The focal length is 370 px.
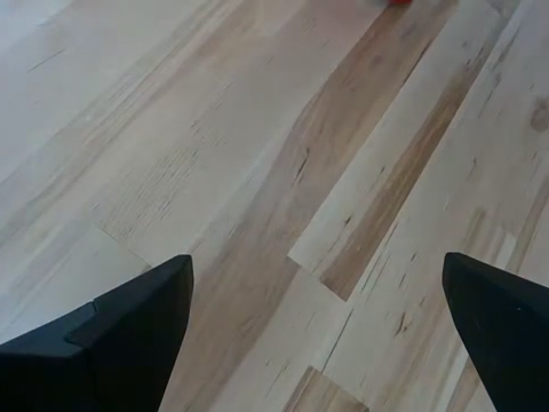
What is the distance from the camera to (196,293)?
0.625 feet

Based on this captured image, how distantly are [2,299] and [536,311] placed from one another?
19.9cm

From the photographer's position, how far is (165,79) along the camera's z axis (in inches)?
8.28

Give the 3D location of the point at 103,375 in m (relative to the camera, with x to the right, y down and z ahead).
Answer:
(-0.030, 0.030, 0.065)

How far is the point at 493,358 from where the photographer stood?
3.21 inches

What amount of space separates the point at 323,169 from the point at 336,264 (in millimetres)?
58

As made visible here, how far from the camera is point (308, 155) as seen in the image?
0.225 m

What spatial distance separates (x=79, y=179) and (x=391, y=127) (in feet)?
0.626

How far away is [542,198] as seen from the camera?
0.898 ft

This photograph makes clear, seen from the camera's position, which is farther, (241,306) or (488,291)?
(241,306)

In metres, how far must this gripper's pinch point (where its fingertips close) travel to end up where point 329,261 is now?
0.108

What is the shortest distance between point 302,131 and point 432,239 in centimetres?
11.0

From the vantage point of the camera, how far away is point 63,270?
6.94 inches

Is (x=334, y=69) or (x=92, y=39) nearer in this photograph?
(x=92, y=39)

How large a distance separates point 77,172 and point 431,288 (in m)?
0.214

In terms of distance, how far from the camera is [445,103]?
0.872ft

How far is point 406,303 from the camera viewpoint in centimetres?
22.3

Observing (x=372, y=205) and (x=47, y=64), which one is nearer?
(x=47, y=64)

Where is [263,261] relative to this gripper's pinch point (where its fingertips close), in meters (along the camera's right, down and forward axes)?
(-0.019, 0.010, 0.095)

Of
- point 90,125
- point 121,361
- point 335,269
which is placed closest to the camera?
point 121,361

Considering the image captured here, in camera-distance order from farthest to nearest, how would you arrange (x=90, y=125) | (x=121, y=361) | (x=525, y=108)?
1. (x=525, y=108)
2. (x=90, y=125)
3. (x=121, y=361)

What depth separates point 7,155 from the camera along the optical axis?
18.0 centimetres

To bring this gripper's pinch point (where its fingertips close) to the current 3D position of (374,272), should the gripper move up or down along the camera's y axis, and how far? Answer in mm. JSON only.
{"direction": "down", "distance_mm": 20}

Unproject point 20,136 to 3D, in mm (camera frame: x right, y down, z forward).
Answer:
(-124, -34, 183)

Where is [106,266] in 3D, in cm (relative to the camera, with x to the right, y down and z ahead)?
(-8.2, 2.9, 18.2)

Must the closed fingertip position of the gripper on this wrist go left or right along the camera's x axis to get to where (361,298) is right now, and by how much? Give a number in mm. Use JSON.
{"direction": "right", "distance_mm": 38}
